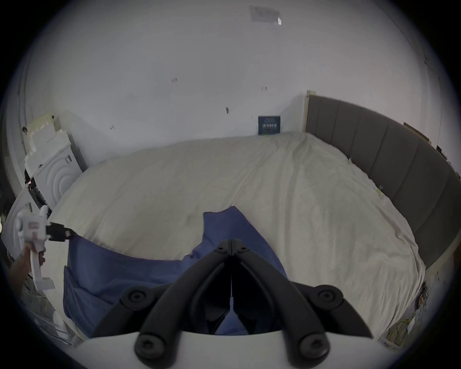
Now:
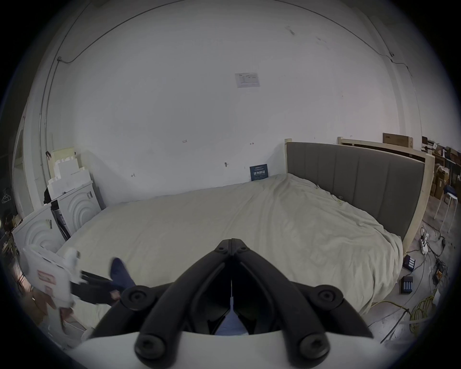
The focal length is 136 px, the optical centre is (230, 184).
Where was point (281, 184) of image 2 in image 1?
[300, 146]
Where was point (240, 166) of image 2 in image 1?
[246, 114]
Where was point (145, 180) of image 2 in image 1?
[125, 132]
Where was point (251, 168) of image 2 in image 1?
[260, 118]
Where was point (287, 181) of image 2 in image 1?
[308, 143]
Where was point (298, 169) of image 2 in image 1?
[323, 131]
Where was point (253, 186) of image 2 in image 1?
[262, 142]
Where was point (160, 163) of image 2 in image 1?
[143, 109]
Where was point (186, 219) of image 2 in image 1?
[164, 186]
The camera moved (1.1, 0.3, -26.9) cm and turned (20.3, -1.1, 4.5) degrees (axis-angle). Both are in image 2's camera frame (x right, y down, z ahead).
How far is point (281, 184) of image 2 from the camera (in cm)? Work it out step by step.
In image 1: (300, 146)
Lens distortion: too large to triangulate
Depth ≈ 94.9 cm
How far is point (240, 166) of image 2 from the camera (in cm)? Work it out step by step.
In image 1: (246, 114)
Lens distortion: too large to triangulate
Depth ≈ 128.5 cm
